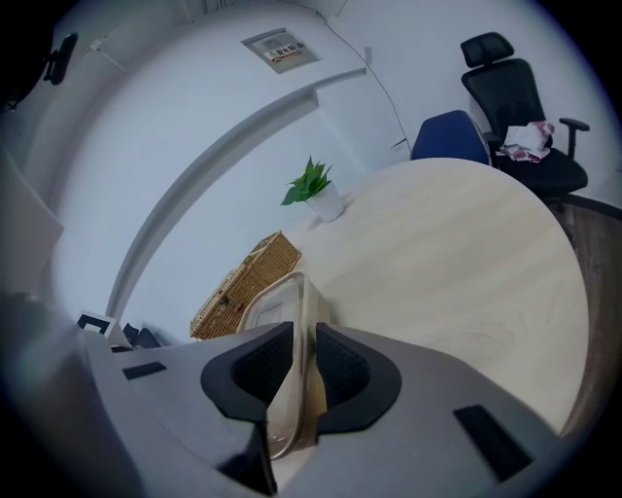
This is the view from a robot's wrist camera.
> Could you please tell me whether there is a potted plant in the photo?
Yes, there is.
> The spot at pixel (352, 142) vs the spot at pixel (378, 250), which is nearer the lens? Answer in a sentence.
Of the spot at pixel (352, 142) and the spot at pixel (378, 250), the one in front from the camera's view is the spot at pixel (378, 250).
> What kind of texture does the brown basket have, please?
A woven, wicker-like texture
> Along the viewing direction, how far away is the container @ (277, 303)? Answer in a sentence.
The estimated depth of the container @ (277, 303) from the camera is 0.152 meters.
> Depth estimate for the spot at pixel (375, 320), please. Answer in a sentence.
The spot at pixel (375, 320) has a depth from the camera of 0.138 meters.
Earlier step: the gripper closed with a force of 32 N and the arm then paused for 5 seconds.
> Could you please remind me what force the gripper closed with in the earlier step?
32 N
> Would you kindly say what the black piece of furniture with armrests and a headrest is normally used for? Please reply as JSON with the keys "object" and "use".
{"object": "office chair", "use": "sitting on"}
